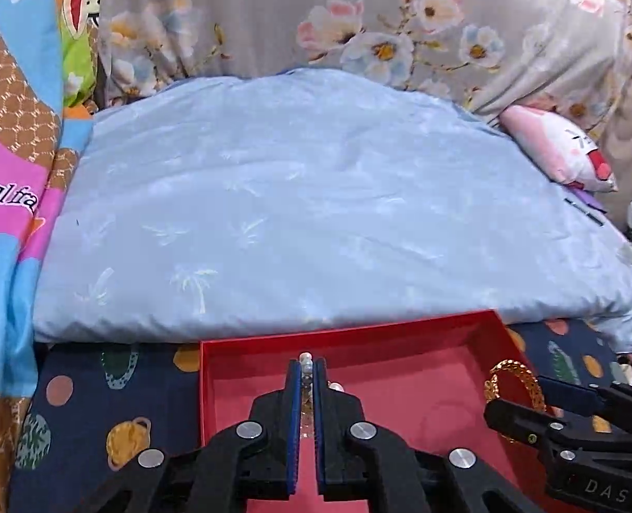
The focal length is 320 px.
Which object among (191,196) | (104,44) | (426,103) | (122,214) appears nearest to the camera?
(122,214)

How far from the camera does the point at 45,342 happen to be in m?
0.196

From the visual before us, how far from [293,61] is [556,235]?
804 millimetres

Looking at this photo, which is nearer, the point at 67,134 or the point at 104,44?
the point at 67,134

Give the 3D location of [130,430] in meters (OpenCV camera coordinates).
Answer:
(-0.133, 0.121, 0.175)

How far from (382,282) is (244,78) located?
2.687 ft

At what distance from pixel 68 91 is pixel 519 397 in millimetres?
865

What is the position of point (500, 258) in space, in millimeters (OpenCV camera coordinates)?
(221, -2, 339)

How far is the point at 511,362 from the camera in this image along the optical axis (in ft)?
0.679

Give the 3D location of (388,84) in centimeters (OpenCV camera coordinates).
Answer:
(22.9, -54.7, 88.9)

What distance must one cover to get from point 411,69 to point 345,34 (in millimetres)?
235

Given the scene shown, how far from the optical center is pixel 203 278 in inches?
9.72

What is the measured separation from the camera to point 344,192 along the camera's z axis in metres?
0.388

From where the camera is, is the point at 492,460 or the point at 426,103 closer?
the point at 492,460

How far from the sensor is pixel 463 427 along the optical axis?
208 millimetres

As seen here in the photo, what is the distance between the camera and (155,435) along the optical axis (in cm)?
17.6

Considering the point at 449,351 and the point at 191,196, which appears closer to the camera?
the point at 449,351

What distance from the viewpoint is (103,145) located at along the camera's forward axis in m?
0.436

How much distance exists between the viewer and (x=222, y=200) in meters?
0.335

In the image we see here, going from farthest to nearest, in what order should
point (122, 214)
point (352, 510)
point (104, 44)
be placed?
point (104, 44) → point (122, 214) → point (352, 510)

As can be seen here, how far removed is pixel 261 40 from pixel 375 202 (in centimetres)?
69.2

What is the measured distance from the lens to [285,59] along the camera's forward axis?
803 millimetres

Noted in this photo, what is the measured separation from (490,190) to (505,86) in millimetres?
640
